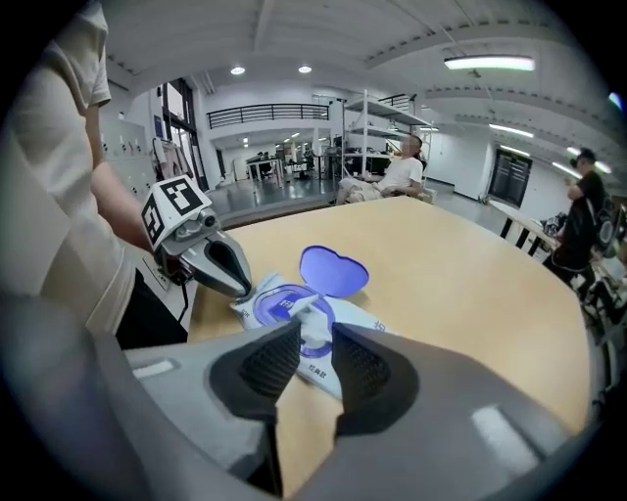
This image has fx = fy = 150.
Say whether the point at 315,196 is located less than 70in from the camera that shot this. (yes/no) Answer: no
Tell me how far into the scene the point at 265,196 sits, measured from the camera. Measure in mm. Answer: 3009mm
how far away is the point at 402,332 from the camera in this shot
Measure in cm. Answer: 18.3cm
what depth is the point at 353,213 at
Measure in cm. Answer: 56.3cm
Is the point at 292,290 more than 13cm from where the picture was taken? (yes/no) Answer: yes
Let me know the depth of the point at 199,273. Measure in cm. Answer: 16.9cm
